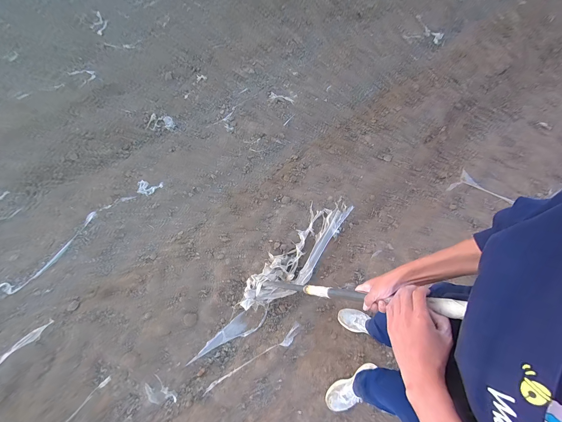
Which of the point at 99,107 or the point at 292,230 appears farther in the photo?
the point at 99,107

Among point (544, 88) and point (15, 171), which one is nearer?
point (544, 88)

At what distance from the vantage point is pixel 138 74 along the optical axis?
2.30 m

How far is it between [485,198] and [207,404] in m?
1.80

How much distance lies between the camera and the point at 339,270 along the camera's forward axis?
4.410ft

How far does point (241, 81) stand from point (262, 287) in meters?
1.85

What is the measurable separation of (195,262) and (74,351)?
713 mm

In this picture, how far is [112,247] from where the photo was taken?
1548 millimetres

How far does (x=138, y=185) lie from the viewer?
67.03 inches

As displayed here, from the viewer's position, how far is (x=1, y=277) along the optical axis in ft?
4.81

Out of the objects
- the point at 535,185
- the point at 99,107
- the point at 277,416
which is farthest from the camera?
the point at 99,107

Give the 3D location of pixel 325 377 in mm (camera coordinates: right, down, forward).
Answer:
(207, 769, 1110)

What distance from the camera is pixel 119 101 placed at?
214.3cm

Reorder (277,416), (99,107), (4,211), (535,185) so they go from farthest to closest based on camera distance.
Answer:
1. (99,107)
2. (4,211)
3. (535,185)
4. (277,416)

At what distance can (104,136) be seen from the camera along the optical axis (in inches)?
77.20

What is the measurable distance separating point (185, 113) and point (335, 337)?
1998 mm

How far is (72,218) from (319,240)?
5.421 feet

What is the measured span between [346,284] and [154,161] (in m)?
1.57

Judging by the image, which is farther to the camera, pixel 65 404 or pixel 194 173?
pixel 194 173

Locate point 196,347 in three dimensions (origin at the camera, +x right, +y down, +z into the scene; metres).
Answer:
(-0.434, 0.695, 1.230)

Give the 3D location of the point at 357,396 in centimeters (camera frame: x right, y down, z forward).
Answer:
(31.9, 77.0, 100.1)

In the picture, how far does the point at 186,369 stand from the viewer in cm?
118.8

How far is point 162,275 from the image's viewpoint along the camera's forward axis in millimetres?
1383
